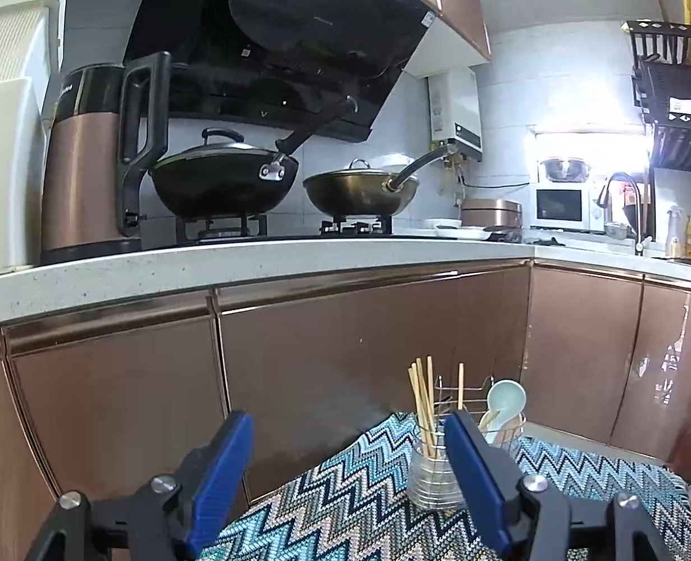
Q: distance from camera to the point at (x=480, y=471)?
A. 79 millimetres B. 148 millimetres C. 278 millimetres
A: A
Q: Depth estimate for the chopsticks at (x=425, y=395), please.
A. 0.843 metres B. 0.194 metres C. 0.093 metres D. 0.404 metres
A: D
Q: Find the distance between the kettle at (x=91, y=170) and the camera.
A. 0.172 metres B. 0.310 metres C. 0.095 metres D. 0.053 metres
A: B
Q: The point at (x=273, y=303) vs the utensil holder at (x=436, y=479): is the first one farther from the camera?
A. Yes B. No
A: A
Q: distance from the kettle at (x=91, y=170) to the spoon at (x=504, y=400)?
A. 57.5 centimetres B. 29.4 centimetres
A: A
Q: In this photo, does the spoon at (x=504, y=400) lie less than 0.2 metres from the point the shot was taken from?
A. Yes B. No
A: B
